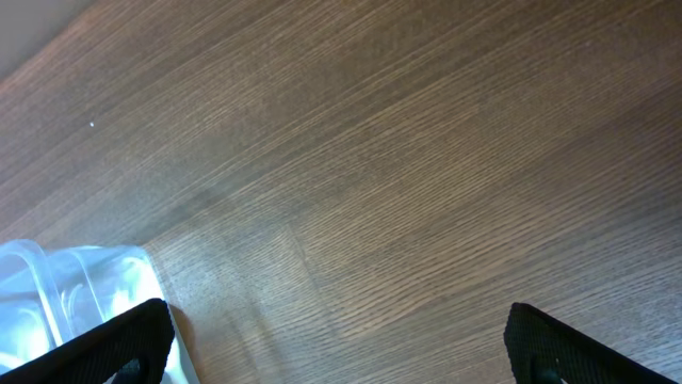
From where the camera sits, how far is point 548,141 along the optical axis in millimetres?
233

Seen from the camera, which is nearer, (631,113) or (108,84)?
(631,113)

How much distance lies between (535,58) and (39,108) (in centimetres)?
44.8

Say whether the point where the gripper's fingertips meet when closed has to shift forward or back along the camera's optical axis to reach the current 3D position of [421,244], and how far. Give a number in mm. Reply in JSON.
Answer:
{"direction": "forward", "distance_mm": 154}

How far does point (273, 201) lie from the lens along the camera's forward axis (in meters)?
0.28

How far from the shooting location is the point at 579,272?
0.736 feet

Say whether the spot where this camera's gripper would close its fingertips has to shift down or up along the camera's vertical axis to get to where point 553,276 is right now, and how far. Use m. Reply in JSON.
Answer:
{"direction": "down", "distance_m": 0.022}

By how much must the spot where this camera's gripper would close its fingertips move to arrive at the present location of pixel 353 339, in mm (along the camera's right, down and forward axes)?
(12, 76, 162)

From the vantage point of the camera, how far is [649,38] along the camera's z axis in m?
0.22

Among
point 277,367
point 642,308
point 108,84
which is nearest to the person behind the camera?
point 642,308

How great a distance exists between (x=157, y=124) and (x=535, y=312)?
320 mm

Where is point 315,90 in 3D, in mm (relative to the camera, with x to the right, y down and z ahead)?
(-17, -80, 274)

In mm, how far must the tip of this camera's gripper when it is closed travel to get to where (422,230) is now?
166

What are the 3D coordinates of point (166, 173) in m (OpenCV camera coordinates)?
(-0.151, -0.015, 0.303)

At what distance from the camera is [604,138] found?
0.23 meters

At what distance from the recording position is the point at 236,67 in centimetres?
29.2

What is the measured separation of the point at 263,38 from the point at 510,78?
7.68 inches

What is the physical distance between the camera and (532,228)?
0.23 m

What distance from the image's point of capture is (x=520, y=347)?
88mm

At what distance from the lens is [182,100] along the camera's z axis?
0.30 metres

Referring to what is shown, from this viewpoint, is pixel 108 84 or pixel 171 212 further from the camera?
pixel 108 84

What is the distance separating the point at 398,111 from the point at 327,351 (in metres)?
0.19

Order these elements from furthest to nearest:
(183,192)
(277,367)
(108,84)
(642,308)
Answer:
(108,84), (183,192), (277,367), (642,308)

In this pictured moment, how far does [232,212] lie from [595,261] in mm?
263

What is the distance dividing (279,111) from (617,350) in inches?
11.26

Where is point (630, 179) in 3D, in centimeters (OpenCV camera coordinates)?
(18.8, -0.7, 22.0)
